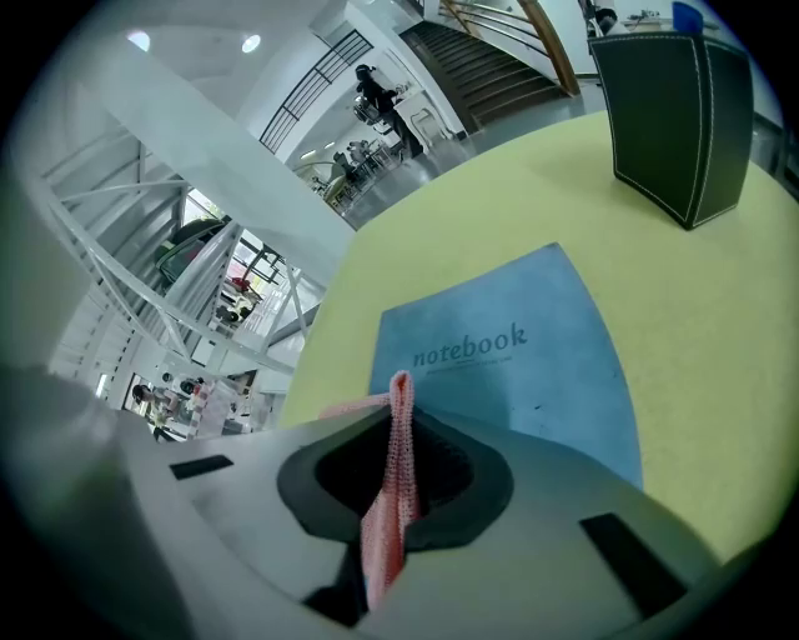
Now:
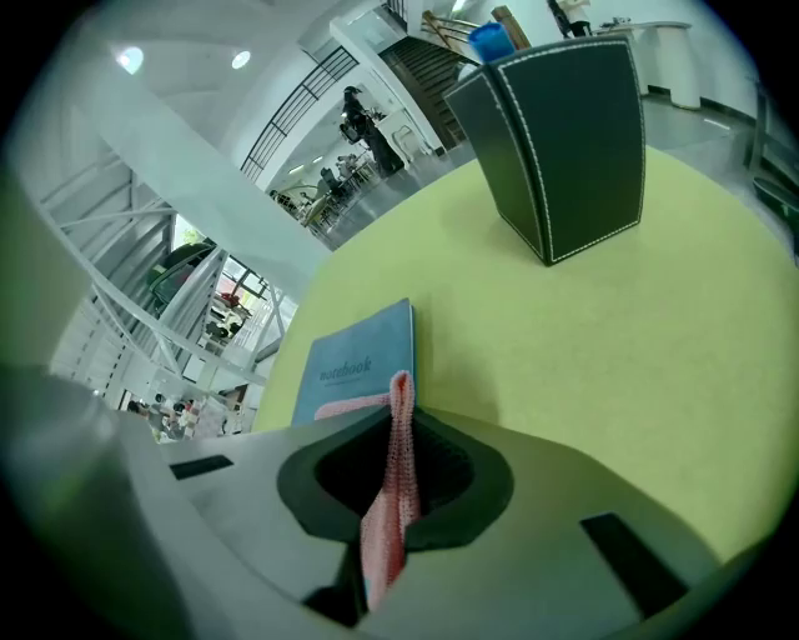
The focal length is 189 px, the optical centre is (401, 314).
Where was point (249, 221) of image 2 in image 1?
[267, 193]
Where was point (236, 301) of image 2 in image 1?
[247, 286]
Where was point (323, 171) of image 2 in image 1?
[337, 156]
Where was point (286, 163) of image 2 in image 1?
[298, 147]
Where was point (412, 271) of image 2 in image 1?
[531, 222]
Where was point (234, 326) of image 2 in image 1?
[244, 311]
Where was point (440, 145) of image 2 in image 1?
[461, 129]
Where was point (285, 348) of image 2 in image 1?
[321, 325]
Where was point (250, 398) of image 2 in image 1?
[260, 382]
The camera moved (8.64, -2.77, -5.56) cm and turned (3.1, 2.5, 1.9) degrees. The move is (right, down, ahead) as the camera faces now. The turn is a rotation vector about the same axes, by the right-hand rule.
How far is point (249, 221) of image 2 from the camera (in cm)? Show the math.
Match in image 1: (267, 193)
Lens distortion: too large to triangulate
Depth ≈ 62.2 cm
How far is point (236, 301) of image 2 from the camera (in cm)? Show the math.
Match in image 1: (247, 286)
Lens distortion: too large to triangulate
Depth ≈ 381.6 cm
